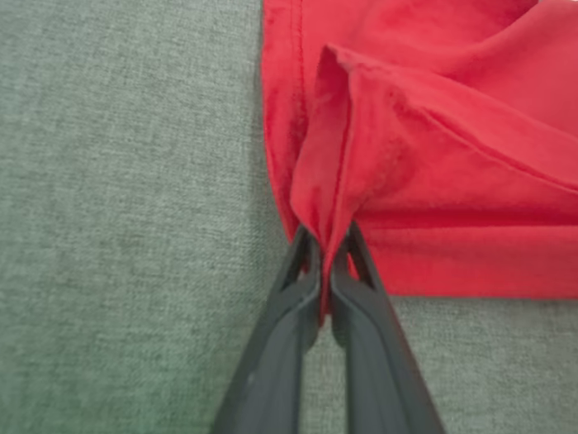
Pixel x=143, y=5 lies at roughly 14.7 centimetres from the camera.
In this image, the depth of pixel x=115, y=218 is roughly 10.9 centimetres.
The estimated depth of pixel x=55, y=122 from the camera is 11.6 centimetres.
Pixel x=130, y=294 lies at roughly 10.2 centimetres from the camera.
From the lens, pixel x=214, y=353 is about 10.2 centimetres away.
The direct distance between pixel x=115, y=218 and pixel x=195, y=88 works out to 5.2 centimetres.
